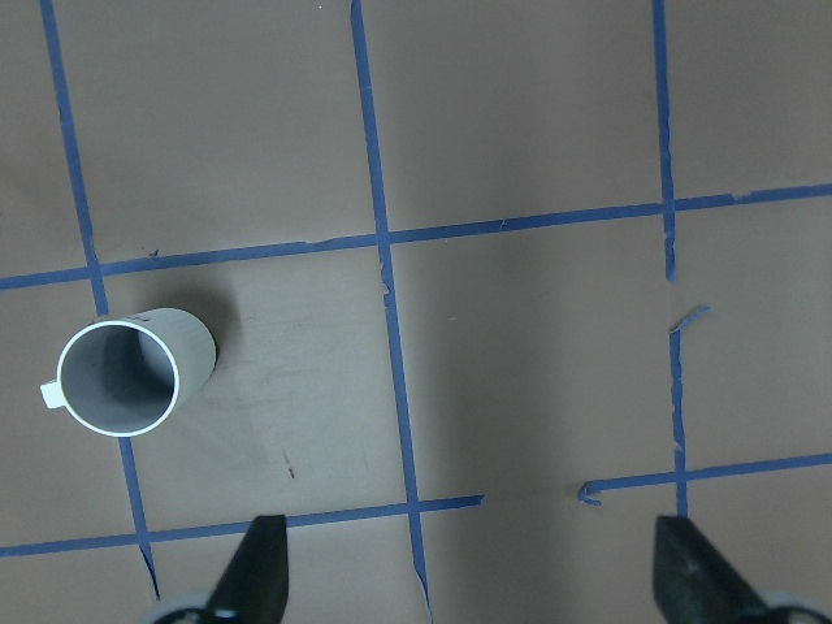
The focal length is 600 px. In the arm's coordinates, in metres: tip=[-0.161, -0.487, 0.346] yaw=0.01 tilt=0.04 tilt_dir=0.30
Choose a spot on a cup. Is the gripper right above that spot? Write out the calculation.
Cup: pixel (128, 369)
Spot straight below the gripper: (422, 339)
Gap right in the image: about -0.246 m
Gap up in the image: about -0.018 m
Image right, in the arm's axes = (cos(yaw), sin(yaw)) = (cos(0.01), sin(0.01)) = (1.000, 0.010)
Image up, in the arm's axes = (-sin(yaw), cos(yaw)) = (-0.010, 1.000)
Move = gap right * image right + gap up * image up = -0.246 * (1.000, 0.010) + (-0.018) * (-0.010, 1.000) = (-0.246, -0.020) m
Target = tip + move = (-0.161, -0.487) + (-0.246, -0.020) = (-0.407, -0.507) m
Distance to move = sqrt((-0.246)^2 + (-0.020)^2) = 0.247 m
Lined up (within 0.02 m)? 0.247 >= 0.02, so no
